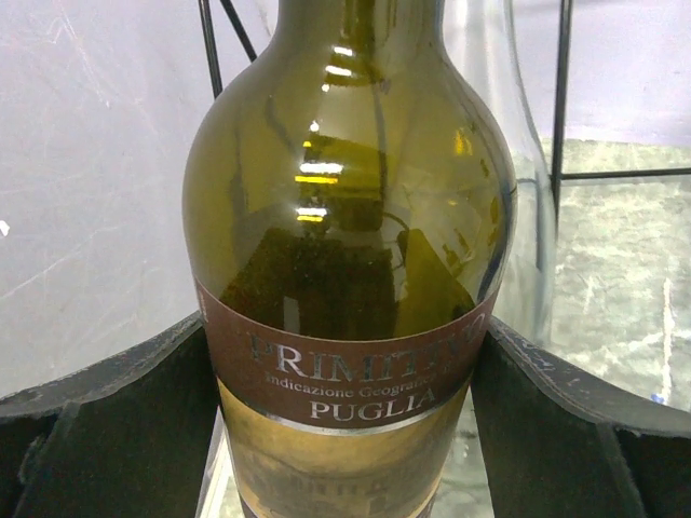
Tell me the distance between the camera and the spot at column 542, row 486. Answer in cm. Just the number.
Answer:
8.2
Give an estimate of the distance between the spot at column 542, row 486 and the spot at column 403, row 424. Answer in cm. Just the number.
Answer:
3.0
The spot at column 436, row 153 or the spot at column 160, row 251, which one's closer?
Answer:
spot at column 436, row 153
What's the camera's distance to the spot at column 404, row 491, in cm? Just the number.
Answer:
12.0
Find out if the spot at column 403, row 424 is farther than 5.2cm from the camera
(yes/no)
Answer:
Yes
